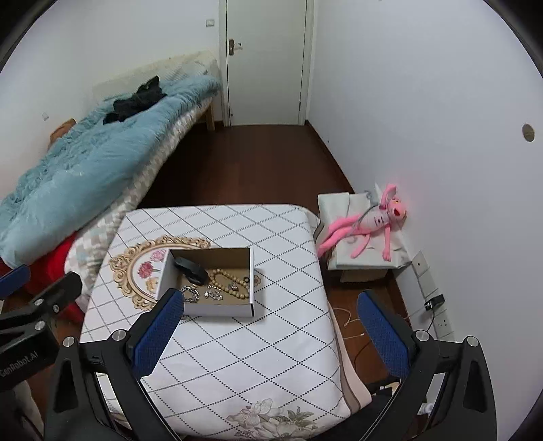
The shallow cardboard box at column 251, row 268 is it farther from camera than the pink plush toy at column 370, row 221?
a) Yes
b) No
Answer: b
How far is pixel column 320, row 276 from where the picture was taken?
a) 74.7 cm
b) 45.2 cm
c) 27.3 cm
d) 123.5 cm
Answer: b
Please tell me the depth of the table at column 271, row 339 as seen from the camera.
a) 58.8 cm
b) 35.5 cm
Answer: b
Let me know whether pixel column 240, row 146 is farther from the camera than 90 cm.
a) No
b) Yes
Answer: b
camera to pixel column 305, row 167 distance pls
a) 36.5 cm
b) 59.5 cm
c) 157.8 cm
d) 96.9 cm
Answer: c
